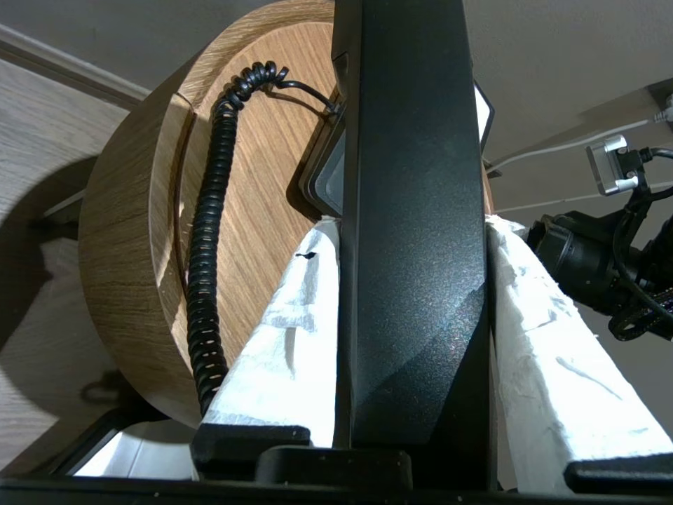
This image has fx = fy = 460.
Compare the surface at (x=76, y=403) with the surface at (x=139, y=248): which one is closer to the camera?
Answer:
The surface at (x=139, y=248).
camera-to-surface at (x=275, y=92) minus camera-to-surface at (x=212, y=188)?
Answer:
5.4 centimetres behind.
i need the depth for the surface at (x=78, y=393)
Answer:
It's about 77.4 centimetres away.
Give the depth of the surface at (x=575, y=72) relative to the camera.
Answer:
Somewhere near 62.0 centimetres.
